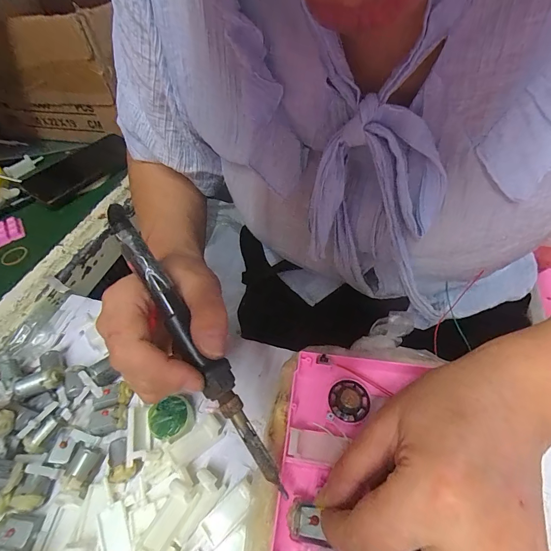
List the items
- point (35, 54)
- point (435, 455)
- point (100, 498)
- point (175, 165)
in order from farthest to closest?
point (35, 54), point (175, 165), point (100, 498), point (435, 455)

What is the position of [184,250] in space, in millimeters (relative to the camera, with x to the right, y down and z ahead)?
(-75, -21, 268)

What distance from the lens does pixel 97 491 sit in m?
0.235

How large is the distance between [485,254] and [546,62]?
116mm

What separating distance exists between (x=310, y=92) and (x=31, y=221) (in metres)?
0.434

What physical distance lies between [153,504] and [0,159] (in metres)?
0.614

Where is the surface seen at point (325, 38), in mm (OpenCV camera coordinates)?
(27, -128, 175)

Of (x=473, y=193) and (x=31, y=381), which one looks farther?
(x=31, y=381)

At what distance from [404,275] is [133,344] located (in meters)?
0.188

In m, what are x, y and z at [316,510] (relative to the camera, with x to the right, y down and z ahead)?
(0.023, 0.131, 0.181)

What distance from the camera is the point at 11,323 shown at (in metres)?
0.323

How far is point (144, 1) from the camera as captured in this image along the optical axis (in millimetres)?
209

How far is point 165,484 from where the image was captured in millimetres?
232

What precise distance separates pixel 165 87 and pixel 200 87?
38 millimetres

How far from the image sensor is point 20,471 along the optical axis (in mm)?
228

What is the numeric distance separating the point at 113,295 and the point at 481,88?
0.755 ft

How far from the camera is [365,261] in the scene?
10.17 inches

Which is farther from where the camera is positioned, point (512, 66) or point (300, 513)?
point (300, 513)

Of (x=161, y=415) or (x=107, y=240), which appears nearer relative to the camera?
(x=161, y=415)

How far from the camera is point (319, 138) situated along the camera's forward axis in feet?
0.700

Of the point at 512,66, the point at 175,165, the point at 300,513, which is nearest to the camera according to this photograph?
the point at 512,66

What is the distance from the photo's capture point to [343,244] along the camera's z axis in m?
0.248

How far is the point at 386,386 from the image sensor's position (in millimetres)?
237
